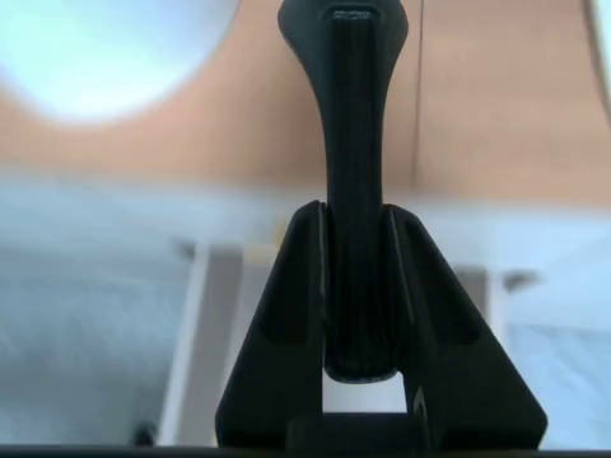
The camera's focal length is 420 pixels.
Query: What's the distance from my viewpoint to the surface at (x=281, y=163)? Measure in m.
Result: I'd say 0.243 m.
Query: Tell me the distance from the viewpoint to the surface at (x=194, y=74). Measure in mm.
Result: Depth: 262 mm.
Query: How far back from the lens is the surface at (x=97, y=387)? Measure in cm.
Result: Looks like 104.5 cm.
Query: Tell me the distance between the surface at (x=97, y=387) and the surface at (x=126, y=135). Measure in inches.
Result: It comes to 39.0 in.
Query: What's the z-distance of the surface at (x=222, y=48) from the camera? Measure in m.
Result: It's 0.265 m away.
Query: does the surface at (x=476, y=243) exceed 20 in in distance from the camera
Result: nope
